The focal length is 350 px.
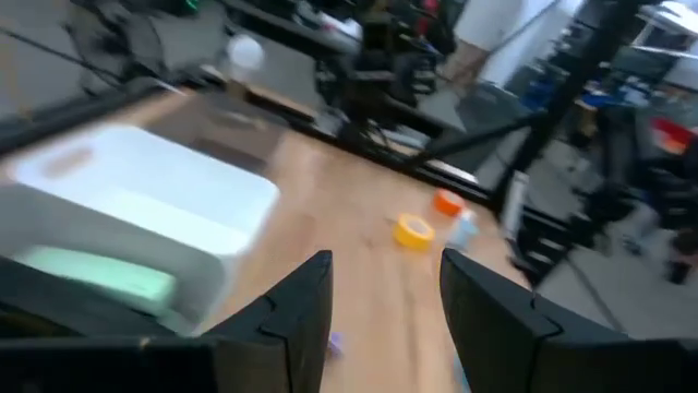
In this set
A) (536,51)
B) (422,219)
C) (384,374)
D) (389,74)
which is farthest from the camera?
(536,51)

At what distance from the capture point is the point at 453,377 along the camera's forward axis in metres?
0.370

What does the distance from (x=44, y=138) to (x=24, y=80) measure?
7.671ft

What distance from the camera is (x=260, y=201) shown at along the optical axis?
0.397 meters

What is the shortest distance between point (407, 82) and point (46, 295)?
44.9 centimetres

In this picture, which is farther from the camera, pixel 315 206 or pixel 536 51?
pixel 536 51

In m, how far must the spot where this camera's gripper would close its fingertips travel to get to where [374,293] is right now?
0.336

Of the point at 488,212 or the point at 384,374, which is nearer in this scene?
the point at 384,374

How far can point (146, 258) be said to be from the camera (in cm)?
28.2

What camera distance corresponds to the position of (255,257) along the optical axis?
408 millimetres

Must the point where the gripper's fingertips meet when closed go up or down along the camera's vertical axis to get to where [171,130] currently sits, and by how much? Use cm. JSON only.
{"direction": "up", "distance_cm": 11.2}

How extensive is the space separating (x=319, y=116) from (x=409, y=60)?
1.173ft

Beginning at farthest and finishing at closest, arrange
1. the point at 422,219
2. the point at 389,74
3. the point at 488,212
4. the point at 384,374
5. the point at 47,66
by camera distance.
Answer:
the point at 47,66
the point at 488,212
the point at 422,219
the point at 389,74
the point at 384,374

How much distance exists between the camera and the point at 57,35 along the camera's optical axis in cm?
267.4

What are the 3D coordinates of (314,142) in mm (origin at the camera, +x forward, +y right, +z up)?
(732, -77, 119)

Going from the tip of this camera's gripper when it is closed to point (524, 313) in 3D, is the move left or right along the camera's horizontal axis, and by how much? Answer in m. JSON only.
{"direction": "right", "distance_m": 0.022}

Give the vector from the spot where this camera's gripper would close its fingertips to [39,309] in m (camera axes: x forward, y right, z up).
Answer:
(0.111, -0.207, -0.050)

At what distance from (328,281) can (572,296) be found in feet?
9.347

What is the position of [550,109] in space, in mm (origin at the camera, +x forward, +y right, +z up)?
(686, 388, 177)

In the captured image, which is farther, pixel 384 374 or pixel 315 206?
pixel 315 206

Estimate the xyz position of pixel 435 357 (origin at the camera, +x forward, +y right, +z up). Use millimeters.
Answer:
(384, 92, -172)

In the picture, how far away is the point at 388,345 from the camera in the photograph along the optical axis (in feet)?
1.228

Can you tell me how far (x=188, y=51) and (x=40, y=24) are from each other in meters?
1.037

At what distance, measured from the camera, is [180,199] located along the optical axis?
41.2 centimetres

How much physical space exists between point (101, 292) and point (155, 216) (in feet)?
0.501

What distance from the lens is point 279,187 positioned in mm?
547

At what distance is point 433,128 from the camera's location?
3.459 ft
